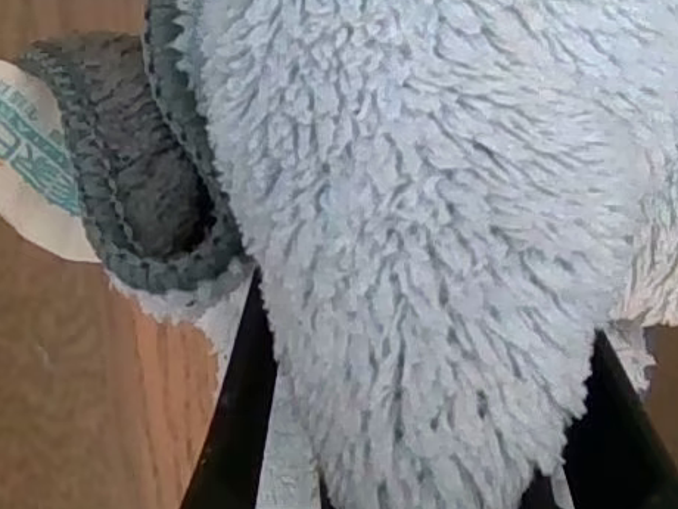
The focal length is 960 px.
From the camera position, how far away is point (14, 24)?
1.464ft

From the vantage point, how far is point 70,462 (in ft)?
1.789

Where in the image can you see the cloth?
(469, 89)

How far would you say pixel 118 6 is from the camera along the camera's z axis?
44.5cm

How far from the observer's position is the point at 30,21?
1.463ft

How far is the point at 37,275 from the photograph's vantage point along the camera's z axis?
0.498 meters

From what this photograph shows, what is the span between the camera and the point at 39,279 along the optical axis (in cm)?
49.8
